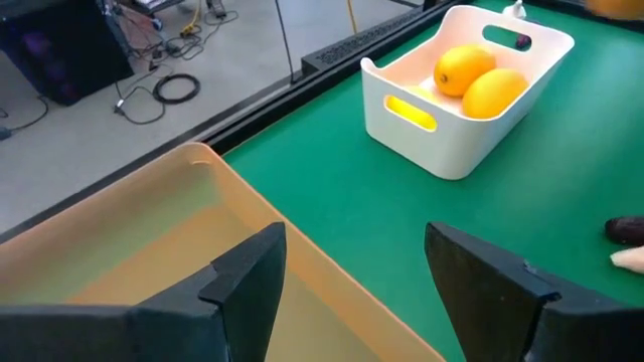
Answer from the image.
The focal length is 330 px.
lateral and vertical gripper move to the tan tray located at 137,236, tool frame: Left 6.6 inches and down 3.1 inches.
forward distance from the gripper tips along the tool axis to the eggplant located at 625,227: 5.3 inches.
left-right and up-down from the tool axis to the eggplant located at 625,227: Right 9.0 inches and down 2.6 inches.
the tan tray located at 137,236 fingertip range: 9.2 inches.
